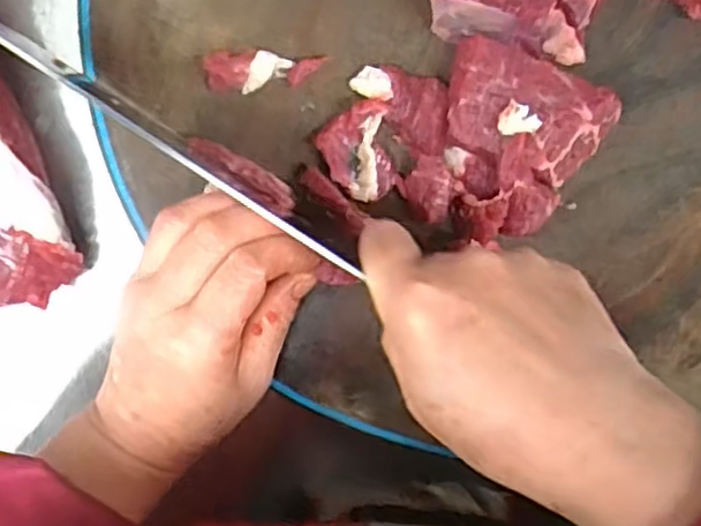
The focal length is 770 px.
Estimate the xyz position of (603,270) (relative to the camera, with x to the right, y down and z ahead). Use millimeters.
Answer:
(119, 4, 354)

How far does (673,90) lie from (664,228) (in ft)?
0.212

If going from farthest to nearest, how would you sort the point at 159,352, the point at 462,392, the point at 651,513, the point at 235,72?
the point at 235,72
the point at 159,352
the point at 462,392
the point at 651,513

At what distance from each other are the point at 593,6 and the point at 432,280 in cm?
15.6

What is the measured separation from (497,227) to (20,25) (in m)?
0.276

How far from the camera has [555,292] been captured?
0.258m

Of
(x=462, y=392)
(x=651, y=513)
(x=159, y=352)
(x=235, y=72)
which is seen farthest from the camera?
(x=235, y=72)

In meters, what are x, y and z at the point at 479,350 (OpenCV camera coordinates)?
(0.041, 0.028, 0.243)

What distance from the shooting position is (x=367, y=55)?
13.73 inches

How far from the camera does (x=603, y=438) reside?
0.228m

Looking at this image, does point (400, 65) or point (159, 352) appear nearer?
point (159, 352)

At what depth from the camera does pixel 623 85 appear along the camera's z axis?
35.0cm

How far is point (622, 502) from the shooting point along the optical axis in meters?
0.224

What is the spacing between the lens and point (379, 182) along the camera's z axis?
1.138ft

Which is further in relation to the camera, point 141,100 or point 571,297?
point 141,100

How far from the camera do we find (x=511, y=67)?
12.78 inches

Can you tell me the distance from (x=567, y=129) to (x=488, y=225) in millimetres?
53

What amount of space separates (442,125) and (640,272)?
0.385ft

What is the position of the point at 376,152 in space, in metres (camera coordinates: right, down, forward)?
(0.012, -0.050, 0.347)

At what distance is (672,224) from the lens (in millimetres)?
353

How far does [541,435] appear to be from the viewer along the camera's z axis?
23.5 centimetres

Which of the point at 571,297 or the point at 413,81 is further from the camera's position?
the point at 413,81

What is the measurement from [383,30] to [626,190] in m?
0.135
